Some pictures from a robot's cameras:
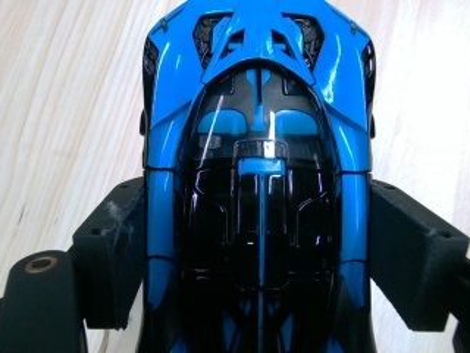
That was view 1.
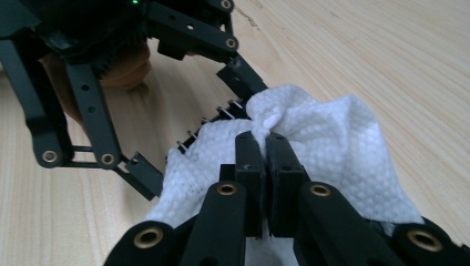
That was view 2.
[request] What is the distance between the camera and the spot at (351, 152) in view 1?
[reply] around 0.079 meters
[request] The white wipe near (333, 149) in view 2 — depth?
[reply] around 0.093 meters
